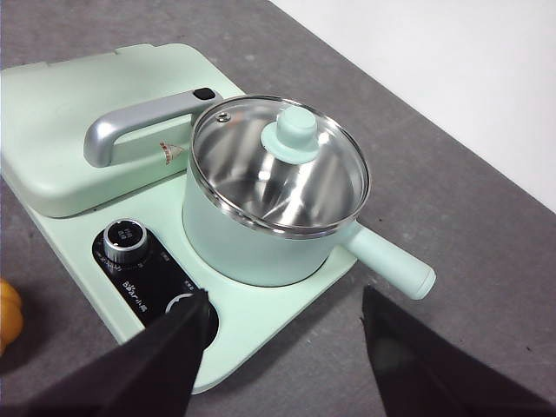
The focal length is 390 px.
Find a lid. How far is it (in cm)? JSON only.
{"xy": [267, 141], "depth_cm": 31.0}
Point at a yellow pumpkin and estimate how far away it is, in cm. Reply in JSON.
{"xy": [10, 300], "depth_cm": 30.0}
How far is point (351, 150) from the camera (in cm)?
35.9
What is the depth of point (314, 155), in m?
0.32
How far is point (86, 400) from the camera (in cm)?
6.8
